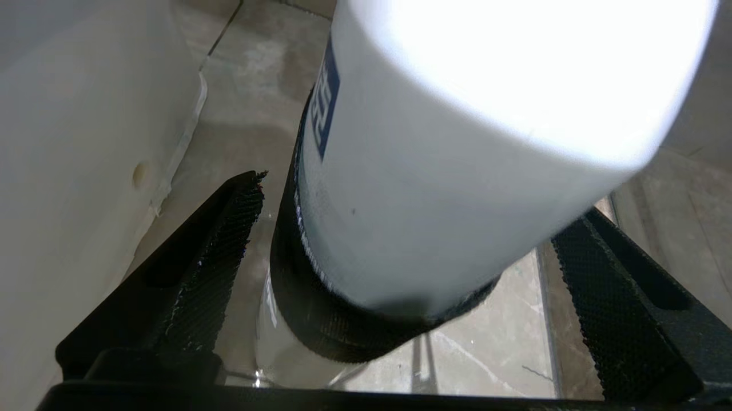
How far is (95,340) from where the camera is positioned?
0.064 meters

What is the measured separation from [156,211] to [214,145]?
0.228 feet

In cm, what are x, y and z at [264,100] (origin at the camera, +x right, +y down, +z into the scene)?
(-9.3, -9.3, 32.8)

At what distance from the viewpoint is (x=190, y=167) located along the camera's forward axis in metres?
0.274

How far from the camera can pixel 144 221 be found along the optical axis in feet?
0.786

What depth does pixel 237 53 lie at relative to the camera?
0.349 meters

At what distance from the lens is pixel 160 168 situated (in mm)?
247

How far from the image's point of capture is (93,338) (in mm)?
64

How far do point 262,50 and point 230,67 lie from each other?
42mm

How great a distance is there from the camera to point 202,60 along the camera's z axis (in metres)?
0.330

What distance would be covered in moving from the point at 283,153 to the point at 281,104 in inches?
2.19

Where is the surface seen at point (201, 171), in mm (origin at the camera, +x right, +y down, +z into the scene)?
(-125, -25, 275)

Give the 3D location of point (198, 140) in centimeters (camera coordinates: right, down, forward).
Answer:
(-13.3, -5.0, 28.7)

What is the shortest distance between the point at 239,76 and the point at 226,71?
13mm

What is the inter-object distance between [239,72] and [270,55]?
0.136ft

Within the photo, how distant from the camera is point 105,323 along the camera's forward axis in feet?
0.218

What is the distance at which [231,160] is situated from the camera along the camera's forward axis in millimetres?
286

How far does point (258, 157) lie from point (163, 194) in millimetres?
75
